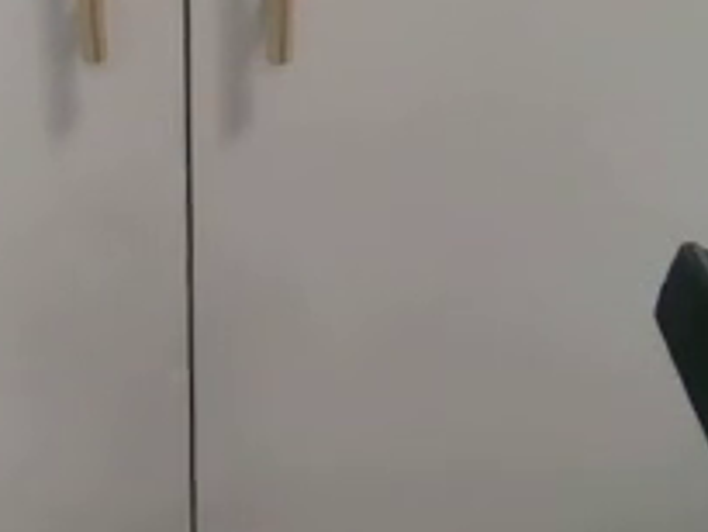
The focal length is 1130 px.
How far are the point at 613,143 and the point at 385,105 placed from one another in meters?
0.107

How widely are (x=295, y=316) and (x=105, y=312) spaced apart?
0.316 ft

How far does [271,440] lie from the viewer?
61.8 centimetres

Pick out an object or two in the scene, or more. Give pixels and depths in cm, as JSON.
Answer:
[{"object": "double cabinet doors", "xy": [184, 195], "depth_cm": 53.3}]

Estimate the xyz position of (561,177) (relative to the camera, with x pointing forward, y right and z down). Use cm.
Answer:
(55.1, 9.4, -4.0)

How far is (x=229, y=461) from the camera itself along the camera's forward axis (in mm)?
623

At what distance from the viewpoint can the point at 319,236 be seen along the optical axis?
0.554 meters

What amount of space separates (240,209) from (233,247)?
21 mm

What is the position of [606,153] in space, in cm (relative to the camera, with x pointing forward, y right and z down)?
(54.7, 11.3, -5.0)

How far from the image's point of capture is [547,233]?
0.566 m

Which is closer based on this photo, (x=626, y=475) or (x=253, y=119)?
(x=253, y=119)

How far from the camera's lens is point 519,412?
2.046 feet

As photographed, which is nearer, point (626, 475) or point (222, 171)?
point (222, 171)

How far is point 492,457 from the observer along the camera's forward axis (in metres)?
0.638

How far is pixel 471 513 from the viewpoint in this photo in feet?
2.164

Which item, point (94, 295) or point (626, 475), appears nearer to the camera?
point (94, 295)

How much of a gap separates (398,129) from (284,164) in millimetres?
54

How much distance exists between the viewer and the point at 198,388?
59.5 cm
